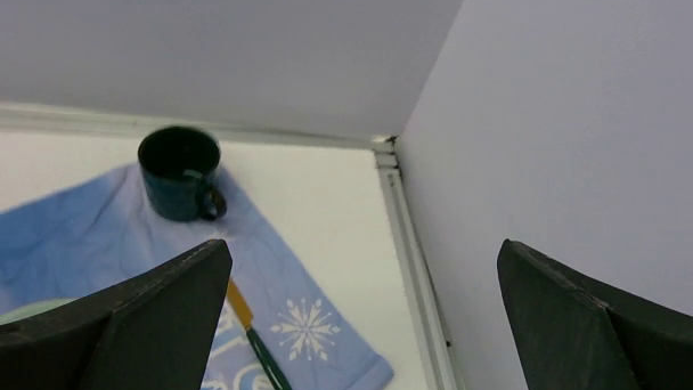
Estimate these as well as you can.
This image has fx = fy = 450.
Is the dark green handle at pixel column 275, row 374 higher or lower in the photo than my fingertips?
Lower.

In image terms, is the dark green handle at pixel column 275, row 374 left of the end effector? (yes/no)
Yes.

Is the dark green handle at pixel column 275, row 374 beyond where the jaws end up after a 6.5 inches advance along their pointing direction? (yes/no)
No.

